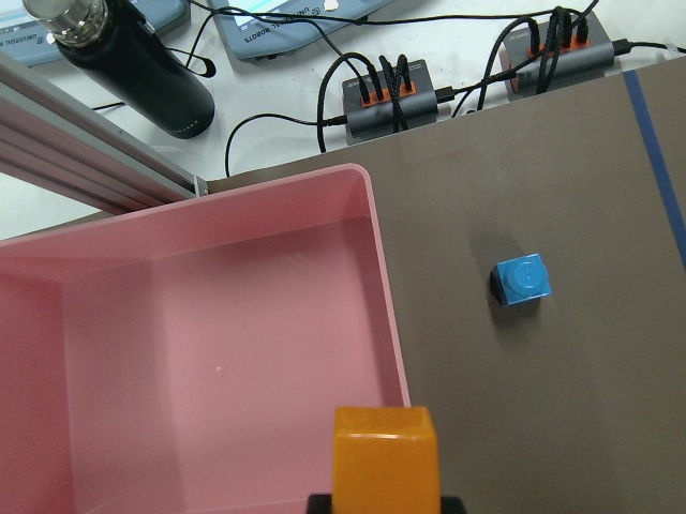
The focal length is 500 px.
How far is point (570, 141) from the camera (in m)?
0.403
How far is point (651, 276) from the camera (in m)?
0.375
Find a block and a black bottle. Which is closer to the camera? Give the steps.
Block: at (384, 454), depth ≈ 14.7 cm
Black bottle: at (129, 64), depth ≈ 44.1 cm
Comparison: 14.7 < 44.1
Closer to the camera: block
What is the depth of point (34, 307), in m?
0.433
